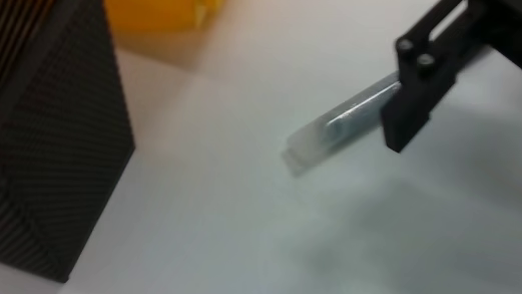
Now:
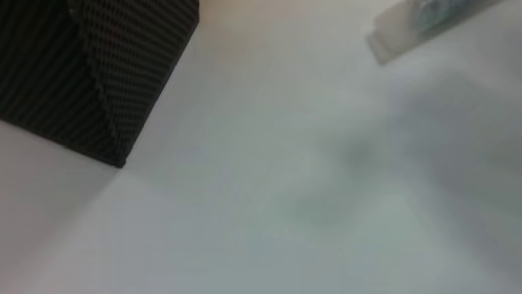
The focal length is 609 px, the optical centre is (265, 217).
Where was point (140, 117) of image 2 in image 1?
[80, 237]
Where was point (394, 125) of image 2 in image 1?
[308, 230]
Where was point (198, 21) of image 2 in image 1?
[134, 148]
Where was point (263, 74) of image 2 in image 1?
[191, 191]
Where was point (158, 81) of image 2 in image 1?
[97, 204]
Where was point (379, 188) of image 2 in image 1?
[295, 287]
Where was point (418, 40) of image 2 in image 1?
[328, 153]
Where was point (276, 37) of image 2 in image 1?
[203, 157]
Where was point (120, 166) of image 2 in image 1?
[63, 281]
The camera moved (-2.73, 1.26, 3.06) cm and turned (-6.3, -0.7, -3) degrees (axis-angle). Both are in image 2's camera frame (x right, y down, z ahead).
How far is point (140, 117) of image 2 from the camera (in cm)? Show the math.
In image 1: (80, 237)
Lens distortion: small
Without the rotation = (80, 237) rotated by (6.3, 0.7, 3) degrees = (88, 160)
Shift in x = 88 - 140 = -52 px
Pixels from centre = 88 - 265 = -177 px
Depth = (focal length * move right - pixels from centre * move ahead) / shift = (609 * (-2.73) - (-177) * 3.06) / (-52) = (-1662.57 - (-541.62)) / (-52) = -1120.95 / (-52) = 21.6 cm
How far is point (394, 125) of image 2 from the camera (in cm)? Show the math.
In image 1: (308, 230)
Lens distortion: small
Without the rotation = (308, 230) rotated by (6.3, 0.7, 3) degrees = (317, 165)
Shift in x = 317 - 394 = -77 px
Pixels from centre = 317 - 265 = 52 px
Depth = (focal length * move right - pixels from centre * move ahead) / shift = (609 * (-2.73) - 52 * 3.06) / (-77) = (-1662.57 - 159.12) / (-77) = -1821.69 / (-77) = 23.7 cm
